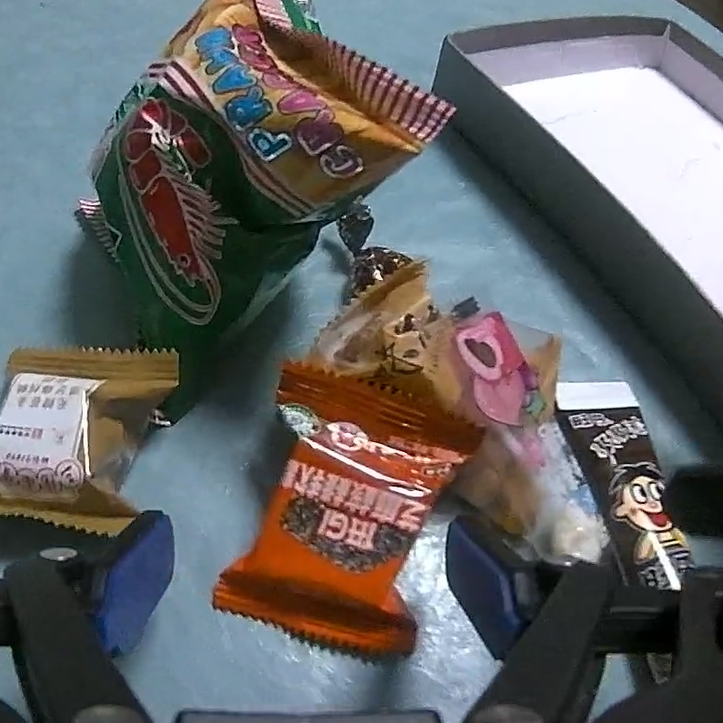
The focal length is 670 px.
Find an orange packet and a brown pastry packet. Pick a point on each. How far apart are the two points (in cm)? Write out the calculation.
Orange packet: pixel (375, 456), depth ~ 17.2 cm
Brown pastry packet: pixel (76, 411), depth ~ 17.1 cm
Offset in the image plane ~ 7.9 cm
Depth offset = 17.2 - 17.1 = 0.1 cm
Straight-line distance = sqrt(offset in the image plane**2 + depth offset**2) = sqrt(7.9**2 + 0.1**2) = 7.9 cm
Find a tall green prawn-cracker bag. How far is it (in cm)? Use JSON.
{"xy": [258, 124], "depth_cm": 15.3}
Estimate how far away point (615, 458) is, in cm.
19.5
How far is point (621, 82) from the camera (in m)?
0.340
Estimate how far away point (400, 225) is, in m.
0.260
